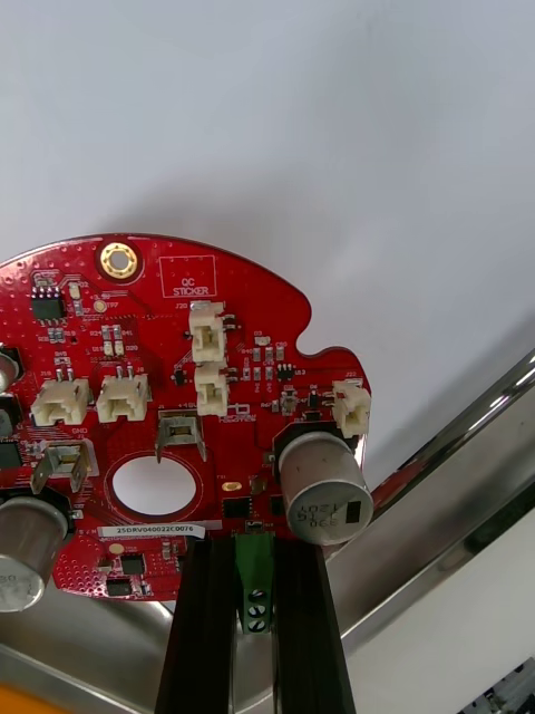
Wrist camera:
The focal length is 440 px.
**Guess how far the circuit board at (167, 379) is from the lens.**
8.8 cm

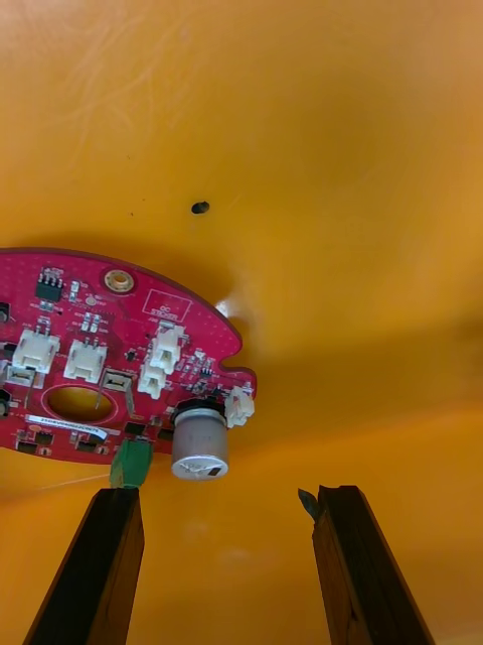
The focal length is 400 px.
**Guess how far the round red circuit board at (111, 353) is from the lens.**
9.8 cm

